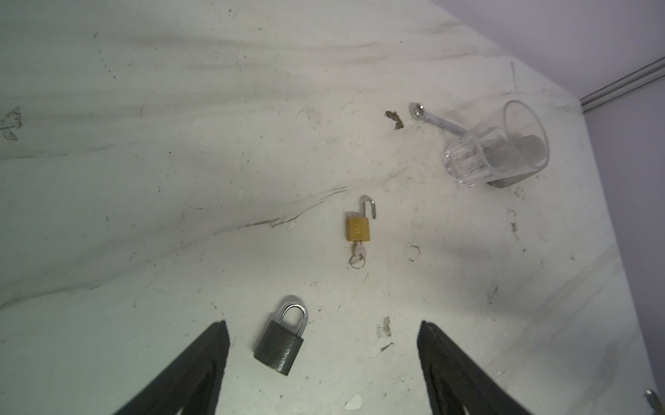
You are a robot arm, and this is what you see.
[request] Where is the dark padlock located at [280, 347] relative to my fingertips, in my own frame? [metres] Leave out the unit. Count left and up and forward as positive.
[reply] [+0.037, -0.097, +0.062]
[request] How much reach is still needed along the approach axis to get level with the brass padlock located at [357, 228]? [metres] Leave out the unit.
[reply] 0.149
[request] With respect to the gripper, is the key located at [357, 251] located on the left or on the right?
[reply] right
[request] Can you see if the brass padlock located at [357, 228] is left of the fingertips? Write 1 for yes and 0 for no.
[reply] 0
